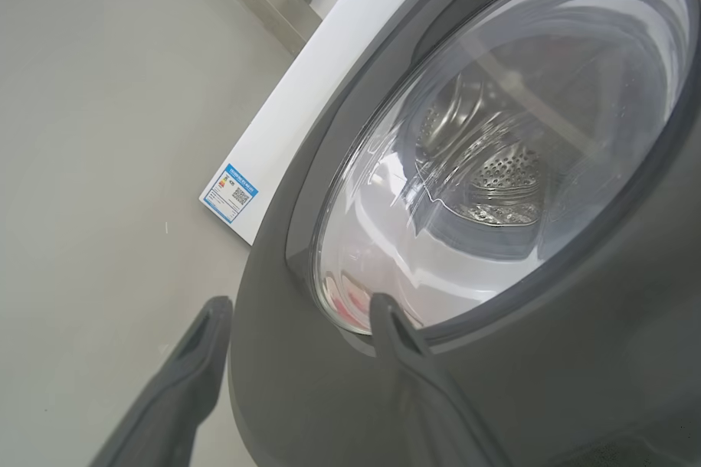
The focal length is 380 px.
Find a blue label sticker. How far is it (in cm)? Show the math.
Pixel: (230, 194)
Edges: (215, 181), (244, 207)
Apparent size = sqrt((244 - 215)**2 + (207 - 181)**2) = 39 px
True size ~ 6.8 cm
Depth = focal length * true size / apparent size = 380 * 6.8 / 39 = 66.3 cm
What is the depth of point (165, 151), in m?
0.743
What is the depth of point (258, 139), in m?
0.590
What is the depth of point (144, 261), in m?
0.618
